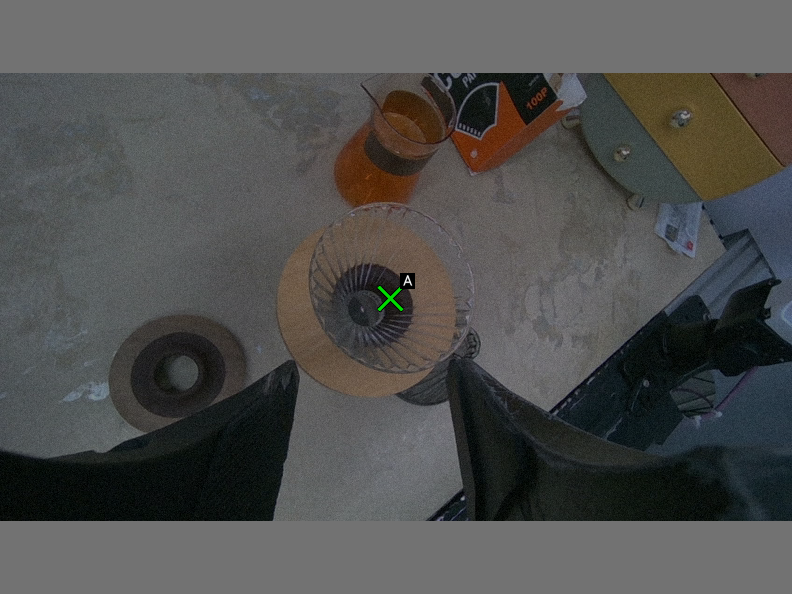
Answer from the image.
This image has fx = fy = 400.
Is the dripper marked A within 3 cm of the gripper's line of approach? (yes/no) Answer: no
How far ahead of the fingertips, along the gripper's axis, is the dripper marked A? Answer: 10.3 cm
